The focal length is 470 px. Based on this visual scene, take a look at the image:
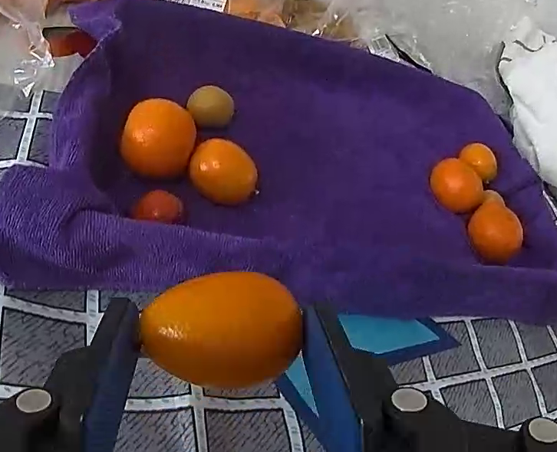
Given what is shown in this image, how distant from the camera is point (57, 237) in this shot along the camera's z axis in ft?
0.55

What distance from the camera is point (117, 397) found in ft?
0.29

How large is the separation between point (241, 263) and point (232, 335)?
9.3 cm

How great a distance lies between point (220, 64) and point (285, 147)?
0.08m

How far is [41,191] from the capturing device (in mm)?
165

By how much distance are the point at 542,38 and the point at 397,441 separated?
657 millimetres

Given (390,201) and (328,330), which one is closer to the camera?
(328,330)

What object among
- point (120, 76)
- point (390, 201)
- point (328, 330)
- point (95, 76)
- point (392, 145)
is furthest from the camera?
point (392, 145)

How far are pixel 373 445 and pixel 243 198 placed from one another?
0.18 m

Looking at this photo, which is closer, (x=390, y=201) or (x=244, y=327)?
(x=244, y=327)

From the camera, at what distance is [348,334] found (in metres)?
0.23

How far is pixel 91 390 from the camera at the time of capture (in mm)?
78

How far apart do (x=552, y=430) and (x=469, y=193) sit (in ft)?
0.84

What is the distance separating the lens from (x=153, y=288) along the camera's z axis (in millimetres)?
204

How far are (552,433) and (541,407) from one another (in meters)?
0.22

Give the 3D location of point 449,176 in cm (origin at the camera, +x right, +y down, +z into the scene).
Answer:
(11.9, -3.2, 31.1)

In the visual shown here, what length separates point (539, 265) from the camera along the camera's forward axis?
310 mm

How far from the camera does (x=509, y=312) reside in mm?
278

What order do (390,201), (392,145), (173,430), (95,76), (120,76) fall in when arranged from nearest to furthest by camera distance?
(173,430) → (95,76) → (120,76) → (390,201) → (392,145)

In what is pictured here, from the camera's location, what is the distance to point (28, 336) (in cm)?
16.7

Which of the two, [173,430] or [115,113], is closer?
[173,430]

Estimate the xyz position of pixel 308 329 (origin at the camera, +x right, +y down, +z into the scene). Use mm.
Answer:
(8, 26, 119)

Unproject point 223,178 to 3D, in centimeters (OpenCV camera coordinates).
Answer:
(-2.7, -2.4, 23.4)
